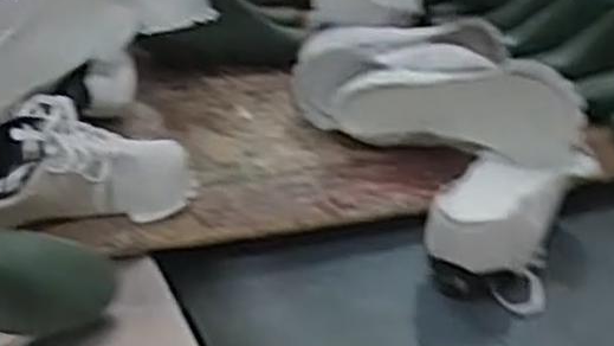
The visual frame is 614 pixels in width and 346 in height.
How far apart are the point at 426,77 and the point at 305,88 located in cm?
15.3

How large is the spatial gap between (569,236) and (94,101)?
0.57 m

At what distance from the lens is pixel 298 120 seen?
1.24 metres

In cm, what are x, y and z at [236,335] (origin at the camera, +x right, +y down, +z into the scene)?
(-6.8, 15.5, 86.8)

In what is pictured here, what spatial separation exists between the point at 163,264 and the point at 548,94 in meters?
0.51

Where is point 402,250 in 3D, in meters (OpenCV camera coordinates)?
(0.103, 0.085, 1.019)

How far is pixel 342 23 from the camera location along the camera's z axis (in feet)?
4.38

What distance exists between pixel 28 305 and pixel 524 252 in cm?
49.5

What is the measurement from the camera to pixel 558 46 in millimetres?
1409

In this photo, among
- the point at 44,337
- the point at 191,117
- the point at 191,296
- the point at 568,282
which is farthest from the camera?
the point at 191,117

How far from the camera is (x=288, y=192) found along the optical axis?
1051 millimetres

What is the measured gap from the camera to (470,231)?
0.93 meters

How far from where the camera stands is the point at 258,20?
1452mm

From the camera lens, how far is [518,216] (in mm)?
931

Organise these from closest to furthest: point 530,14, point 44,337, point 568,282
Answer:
point 44,337 → point 568,282 → point 530,14

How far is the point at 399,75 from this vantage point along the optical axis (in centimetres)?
116.2

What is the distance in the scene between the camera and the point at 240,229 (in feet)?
3.22

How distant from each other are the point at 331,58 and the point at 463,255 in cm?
32.6

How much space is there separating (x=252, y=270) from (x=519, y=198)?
0.928ft

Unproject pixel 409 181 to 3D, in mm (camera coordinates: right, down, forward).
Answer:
(119, 10, 1095)

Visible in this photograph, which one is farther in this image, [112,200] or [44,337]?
[112,200]

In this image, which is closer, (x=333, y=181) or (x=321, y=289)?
(x=321, y=289)

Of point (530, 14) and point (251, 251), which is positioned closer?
point (251, 251)
